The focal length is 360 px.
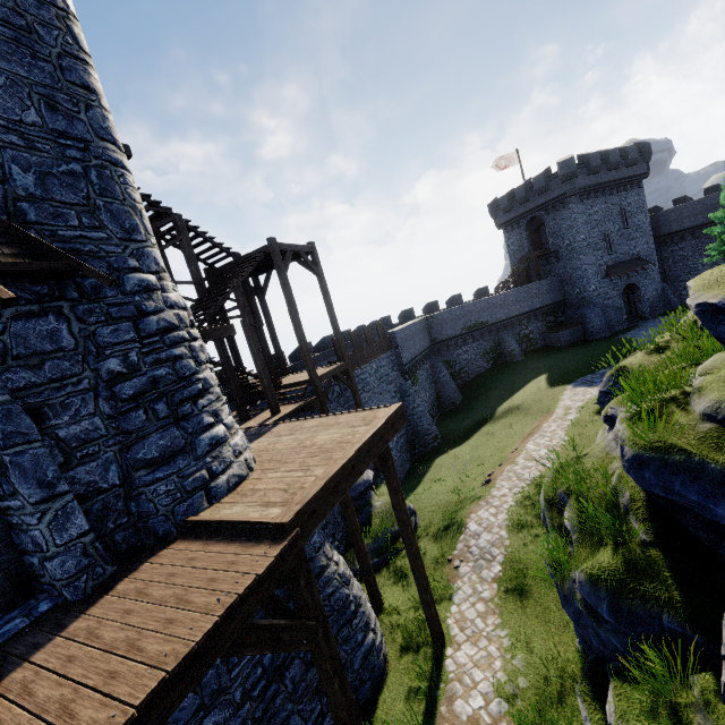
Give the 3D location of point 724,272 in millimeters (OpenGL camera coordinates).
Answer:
(5870, 1461, -5879)

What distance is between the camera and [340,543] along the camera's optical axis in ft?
44.0

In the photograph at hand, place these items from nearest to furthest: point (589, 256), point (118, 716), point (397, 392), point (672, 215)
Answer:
point (118, 716), point (397, 392), point (589, 256), point (672, 215)

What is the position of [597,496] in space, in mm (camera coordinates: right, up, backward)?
(4868, -2780, -7508)

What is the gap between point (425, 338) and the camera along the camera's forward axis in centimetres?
3200

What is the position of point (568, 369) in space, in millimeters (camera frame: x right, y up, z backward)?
(15642, -560, -27578)

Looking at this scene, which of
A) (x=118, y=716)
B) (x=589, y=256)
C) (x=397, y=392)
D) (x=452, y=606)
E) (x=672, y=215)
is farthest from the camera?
(x=672, y=215)

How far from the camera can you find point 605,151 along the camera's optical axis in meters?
34.4

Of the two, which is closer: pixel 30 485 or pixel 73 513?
pixel 30 485

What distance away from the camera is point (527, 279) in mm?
39875

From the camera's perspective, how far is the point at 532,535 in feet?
37.8

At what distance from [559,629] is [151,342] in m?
10.9

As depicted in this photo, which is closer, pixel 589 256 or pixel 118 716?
pixel 118 716

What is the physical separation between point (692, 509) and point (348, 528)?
7778 millimetres

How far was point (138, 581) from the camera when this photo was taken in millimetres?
5105

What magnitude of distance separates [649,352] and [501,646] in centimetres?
957

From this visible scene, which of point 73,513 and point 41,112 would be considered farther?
point 41,112

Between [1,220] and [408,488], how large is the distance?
20218 mm

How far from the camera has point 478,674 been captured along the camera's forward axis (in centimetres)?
808

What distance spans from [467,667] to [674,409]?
7209 mm

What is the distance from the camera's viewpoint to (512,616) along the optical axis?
367 inches

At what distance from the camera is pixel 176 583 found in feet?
15.7

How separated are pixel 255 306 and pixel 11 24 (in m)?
10.5
